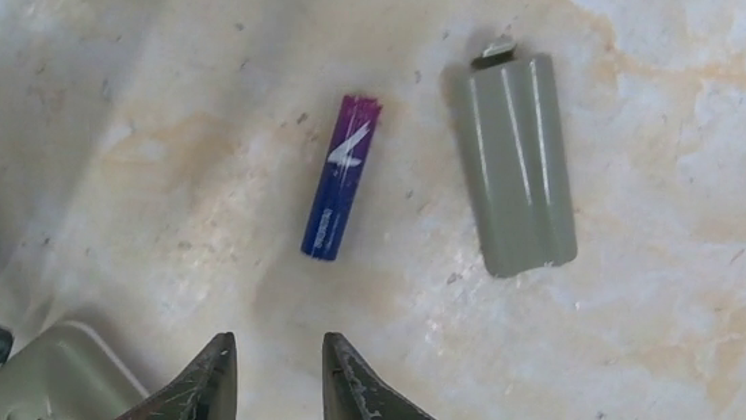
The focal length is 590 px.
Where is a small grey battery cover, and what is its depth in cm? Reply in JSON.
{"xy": [504, 98], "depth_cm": 14.3}
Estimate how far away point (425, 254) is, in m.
0.163
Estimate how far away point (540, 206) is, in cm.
15.3
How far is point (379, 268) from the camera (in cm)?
16.5
